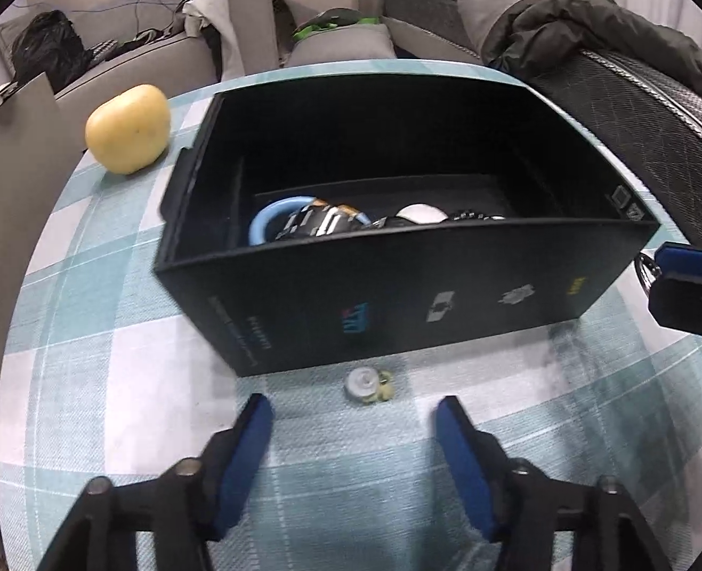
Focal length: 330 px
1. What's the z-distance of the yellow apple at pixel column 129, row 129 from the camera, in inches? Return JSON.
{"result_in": 7.2}
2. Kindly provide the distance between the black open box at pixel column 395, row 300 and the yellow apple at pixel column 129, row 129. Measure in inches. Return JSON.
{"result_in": 9.1}
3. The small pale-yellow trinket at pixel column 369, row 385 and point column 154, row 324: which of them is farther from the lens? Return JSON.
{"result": "point column 154, row 324"}
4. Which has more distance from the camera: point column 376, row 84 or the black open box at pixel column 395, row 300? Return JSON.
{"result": "point column 376, row 84"}
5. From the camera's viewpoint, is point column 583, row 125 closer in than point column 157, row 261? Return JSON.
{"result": false}
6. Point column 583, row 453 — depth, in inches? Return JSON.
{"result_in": 4.0}
